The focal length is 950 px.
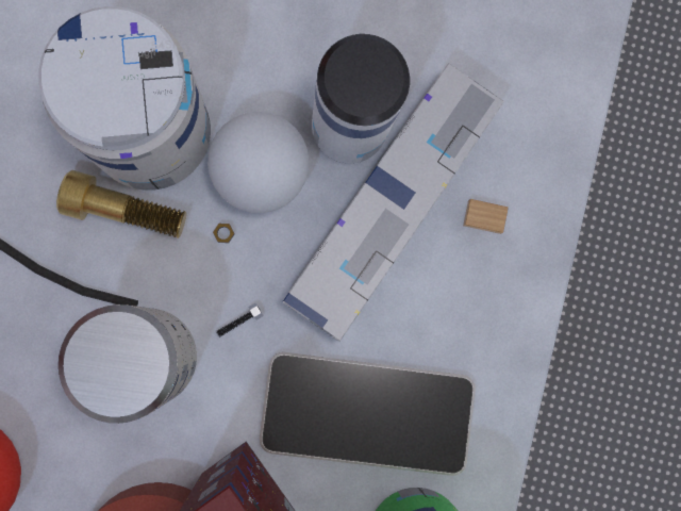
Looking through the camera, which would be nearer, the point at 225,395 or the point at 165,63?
the point at 165,63

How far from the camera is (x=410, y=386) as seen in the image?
0.650 meters

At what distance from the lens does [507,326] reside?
26.16 inches

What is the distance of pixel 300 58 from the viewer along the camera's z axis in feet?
2.200

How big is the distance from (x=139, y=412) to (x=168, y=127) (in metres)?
0.159

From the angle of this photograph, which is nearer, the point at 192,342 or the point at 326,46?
the point at 192,342

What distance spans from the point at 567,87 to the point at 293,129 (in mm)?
206

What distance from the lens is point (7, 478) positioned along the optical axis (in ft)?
1.937

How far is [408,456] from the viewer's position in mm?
646

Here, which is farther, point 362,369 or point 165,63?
point 362,369

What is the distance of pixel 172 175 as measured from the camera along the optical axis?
2.038ft

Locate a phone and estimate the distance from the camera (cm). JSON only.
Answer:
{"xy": [367, 413], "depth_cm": 64.7}

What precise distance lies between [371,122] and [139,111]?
12.8cm

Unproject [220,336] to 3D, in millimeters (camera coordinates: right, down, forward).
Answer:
(-82, 56, 653)

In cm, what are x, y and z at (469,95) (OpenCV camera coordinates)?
(8.7, -10.7, 63.8)

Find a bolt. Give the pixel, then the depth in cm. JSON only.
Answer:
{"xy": [242, 319], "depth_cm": 64.8}

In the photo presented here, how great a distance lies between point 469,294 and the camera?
665mm

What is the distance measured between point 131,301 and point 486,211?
251mm

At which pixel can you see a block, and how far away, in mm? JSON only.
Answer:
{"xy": [485, 216], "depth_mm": 660}

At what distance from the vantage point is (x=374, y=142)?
59.8 cm

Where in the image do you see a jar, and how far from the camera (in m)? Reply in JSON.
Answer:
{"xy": [125, 97], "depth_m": 0.512}
